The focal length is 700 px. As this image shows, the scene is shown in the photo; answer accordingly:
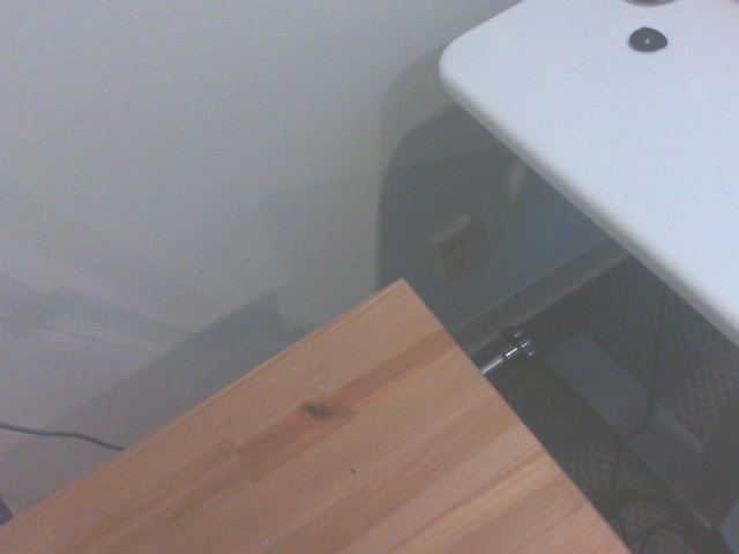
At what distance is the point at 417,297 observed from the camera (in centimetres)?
57.9

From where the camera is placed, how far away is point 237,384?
22.28 inches

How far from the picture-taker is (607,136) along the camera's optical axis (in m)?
0.63

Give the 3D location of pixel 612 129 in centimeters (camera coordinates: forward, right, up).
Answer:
(63.2, 22.1, 14.0)

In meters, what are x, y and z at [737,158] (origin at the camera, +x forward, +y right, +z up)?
(0.586, 0.308, 0.106)

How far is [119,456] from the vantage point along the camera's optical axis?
21.64 inches

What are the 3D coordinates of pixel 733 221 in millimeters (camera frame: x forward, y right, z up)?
(554, 289, 51)

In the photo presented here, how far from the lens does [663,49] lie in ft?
2.22

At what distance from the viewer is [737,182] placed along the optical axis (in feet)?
1.88

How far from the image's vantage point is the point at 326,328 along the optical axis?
58.1cm

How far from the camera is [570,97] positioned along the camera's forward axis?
0.67 meters

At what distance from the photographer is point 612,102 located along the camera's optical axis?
0.65 meters
